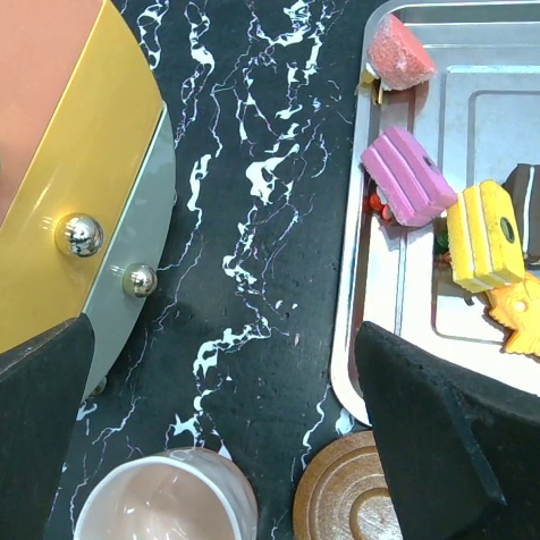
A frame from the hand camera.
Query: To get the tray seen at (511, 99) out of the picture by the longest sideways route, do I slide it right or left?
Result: Left
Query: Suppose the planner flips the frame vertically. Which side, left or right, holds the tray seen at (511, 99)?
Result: Right
